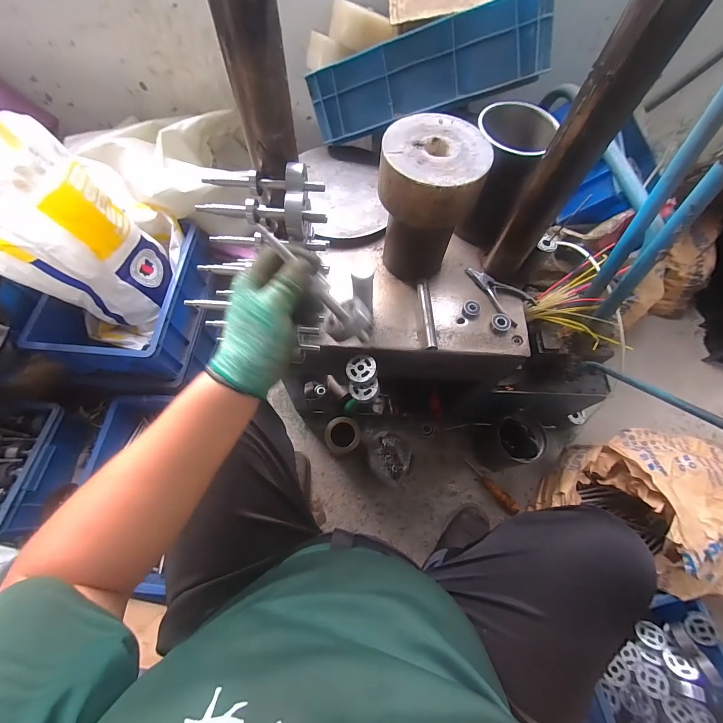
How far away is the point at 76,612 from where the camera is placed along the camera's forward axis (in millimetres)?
233

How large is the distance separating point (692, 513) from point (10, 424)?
5.077 feet

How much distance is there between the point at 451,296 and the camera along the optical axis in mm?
609

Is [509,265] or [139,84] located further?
[139,84]

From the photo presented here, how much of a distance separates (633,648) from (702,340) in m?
1.011

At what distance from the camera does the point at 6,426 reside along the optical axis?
0.781m

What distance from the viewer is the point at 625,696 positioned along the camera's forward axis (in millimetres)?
623

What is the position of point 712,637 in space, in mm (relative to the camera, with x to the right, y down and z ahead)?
(698, 549, 633)

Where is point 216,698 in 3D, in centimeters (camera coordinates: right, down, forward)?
(-8.5, 20.0, 18.9)

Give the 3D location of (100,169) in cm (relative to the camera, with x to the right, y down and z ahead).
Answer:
(-59.8, -44.0, 77.4)

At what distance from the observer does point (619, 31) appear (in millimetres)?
334

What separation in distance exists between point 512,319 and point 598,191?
39.4cm

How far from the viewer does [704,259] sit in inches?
41.63

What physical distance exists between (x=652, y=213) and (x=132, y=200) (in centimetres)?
105.5

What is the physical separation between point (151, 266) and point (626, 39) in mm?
905

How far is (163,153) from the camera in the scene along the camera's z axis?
30.58 inches

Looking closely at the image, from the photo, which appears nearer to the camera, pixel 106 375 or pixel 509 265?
pixel 509 265

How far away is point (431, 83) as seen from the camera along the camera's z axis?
62.0cm

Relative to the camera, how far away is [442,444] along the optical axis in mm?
934

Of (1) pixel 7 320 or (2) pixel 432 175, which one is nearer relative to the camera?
(2) pixel 432 175

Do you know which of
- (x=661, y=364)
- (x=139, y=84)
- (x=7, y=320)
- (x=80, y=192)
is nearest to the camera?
(x=80, y=192)

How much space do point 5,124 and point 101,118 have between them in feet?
1.695

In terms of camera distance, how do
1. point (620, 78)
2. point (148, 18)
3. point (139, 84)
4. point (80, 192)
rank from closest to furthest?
point (620, 78) → point (80, 192) → point (148, 18) → point (139, 84)
